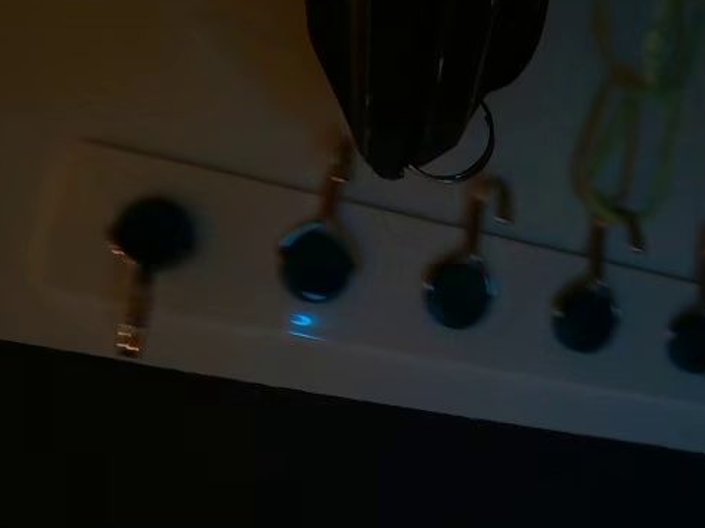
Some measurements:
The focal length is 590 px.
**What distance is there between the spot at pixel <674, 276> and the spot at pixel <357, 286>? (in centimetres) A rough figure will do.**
About 11 centimetres apart.

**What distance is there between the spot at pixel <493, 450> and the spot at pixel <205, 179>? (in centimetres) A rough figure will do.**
About 13 centimetres apart.

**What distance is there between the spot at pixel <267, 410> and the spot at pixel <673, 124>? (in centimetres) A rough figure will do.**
About 16 centimetres apart.

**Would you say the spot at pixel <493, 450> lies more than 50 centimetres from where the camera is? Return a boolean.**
False

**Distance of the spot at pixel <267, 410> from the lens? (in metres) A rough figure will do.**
0.19 metres or so.

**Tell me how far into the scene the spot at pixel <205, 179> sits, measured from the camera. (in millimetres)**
That's 167 millimetres.

